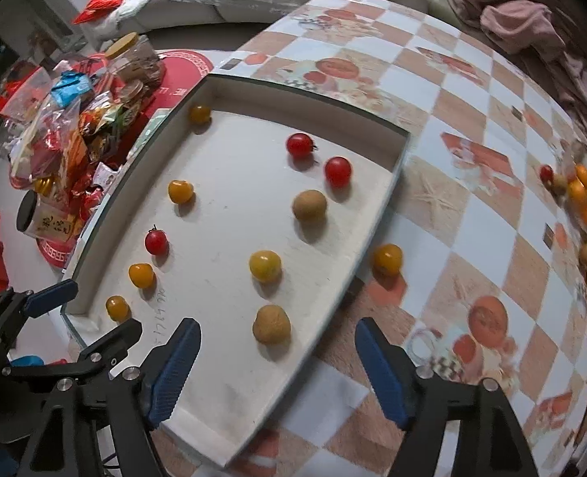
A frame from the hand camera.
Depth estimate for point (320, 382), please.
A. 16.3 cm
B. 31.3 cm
A
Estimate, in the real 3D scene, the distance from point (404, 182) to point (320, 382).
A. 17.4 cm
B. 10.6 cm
A
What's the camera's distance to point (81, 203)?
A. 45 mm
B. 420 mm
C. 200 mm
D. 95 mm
B
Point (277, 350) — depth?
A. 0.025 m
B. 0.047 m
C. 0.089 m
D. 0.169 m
D
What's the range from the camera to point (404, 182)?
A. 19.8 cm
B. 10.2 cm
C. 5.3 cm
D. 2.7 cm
A
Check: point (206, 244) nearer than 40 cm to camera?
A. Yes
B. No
A
